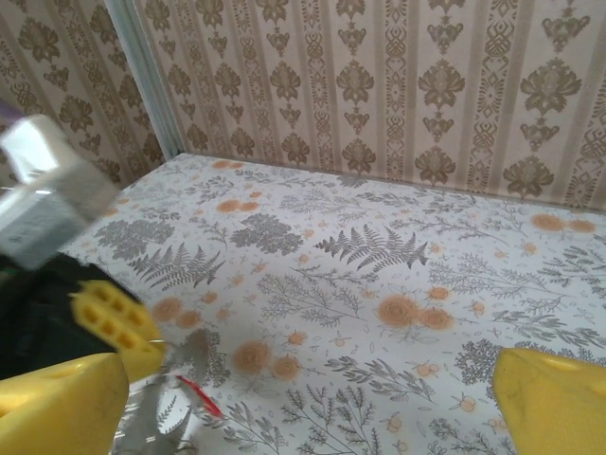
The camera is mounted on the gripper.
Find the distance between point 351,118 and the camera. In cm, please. 66.6 centimeters
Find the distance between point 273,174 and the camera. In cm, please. 73.8 centimeters
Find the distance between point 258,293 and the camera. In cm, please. 47.9 centimeters
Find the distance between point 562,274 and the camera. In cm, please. 43.4 centimeters
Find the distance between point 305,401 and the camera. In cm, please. 35.4 centimeters
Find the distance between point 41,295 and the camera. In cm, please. 18.5 centimeters
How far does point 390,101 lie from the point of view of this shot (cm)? 61.2 centimeters
